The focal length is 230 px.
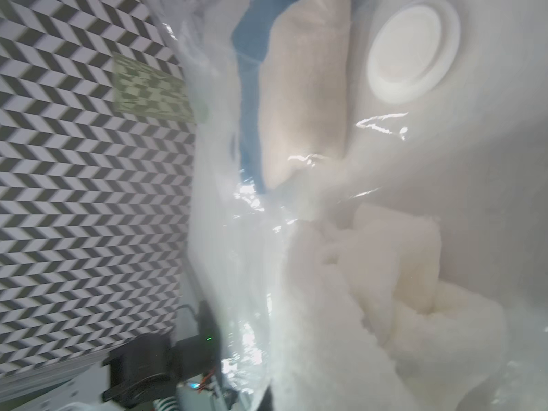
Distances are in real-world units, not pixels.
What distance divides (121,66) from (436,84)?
1.608 ft

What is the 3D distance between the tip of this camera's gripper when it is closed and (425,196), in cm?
9.7

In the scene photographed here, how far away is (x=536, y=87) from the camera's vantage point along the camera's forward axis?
88mm

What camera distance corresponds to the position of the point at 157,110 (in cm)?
47.2

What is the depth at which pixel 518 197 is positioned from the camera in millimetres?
94

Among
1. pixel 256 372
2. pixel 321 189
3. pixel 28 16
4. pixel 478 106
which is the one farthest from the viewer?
pixel 28 16

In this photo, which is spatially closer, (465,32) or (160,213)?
(465,32)

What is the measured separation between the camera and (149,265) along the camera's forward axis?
60.6 centimetres

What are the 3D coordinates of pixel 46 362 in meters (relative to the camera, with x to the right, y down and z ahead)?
(-0.520, 0.337, 0.576)

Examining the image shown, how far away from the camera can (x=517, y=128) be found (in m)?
0.093

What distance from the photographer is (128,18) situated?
404 mm

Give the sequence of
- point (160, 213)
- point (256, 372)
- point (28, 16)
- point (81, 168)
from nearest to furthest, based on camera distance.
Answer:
point (256, 372) < point (28, 16) < point (81, 168) < point (160, 213)

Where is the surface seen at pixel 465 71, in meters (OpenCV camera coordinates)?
(0.096, -0.063, 0.107)

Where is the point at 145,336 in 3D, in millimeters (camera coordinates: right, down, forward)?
(-211, 203, 399)

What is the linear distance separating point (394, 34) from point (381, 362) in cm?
16.1

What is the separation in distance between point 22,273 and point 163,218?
25.6 centimetres

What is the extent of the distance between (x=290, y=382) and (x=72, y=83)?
53.1 cm

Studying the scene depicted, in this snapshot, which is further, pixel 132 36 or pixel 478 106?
pixel 132 36

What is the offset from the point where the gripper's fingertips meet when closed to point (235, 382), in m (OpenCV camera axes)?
(-0.067, 0.188, 0.246)

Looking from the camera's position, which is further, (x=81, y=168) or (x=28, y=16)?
(x=81, y=168)

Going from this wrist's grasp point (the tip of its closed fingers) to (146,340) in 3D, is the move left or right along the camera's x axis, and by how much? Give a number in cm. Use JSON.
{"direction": "left", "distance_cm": 21.7}

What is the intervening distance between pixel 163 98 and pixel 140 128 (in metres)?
0.073

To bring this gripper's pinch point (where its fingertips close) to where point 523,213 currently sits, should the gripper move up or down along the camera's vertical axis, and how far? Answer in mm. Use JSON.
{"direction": "up", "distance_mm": 48}

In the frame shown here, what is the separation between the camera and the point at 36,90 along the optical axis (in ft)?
1.280

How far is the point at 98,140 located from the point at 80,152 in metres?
0.034

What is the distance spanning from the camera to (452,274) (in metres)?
0.115

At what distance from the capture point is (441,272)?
119mm
